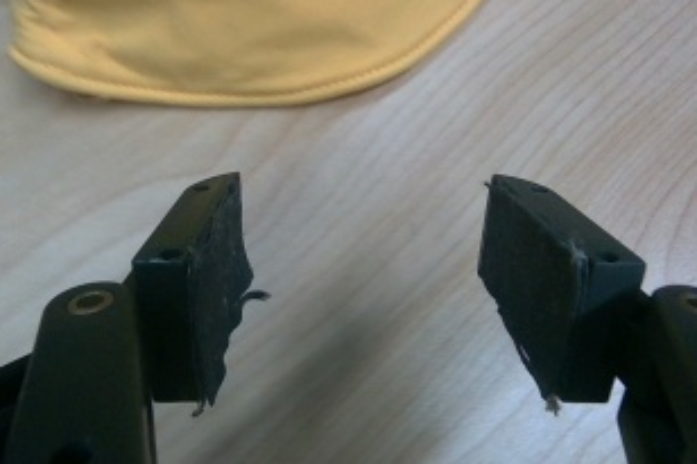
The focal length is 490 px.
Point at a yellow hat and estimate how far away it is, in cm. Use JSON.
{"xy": [179, 14], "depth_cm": 14.7}
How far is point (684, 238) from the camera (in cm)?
14.9
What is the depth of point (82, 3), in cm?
14.6
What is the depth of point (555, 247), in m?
0.077
